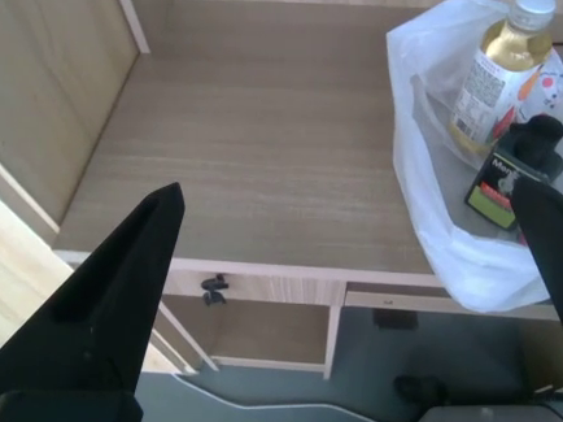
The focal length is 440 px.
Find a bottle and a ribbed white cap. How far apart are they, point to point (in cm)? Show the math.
Bottle: pixel (515, 49), depth ≈ 41.8 cm
Ribbed white cap: pixel (535, 5), depth ≈ 39.3 cm
Difference across the image ≈ 3.2 cm
Depth difference = 41.8 - 39.3 = 2.5 cm
Total distance = √(difference across the image² + depth difference²) = √(3.2² + 2.5²) = 4.1 cm
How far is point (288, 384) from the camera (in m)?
1.049
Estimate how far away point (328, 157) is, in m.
0.521
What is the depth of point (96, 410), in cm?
6.8
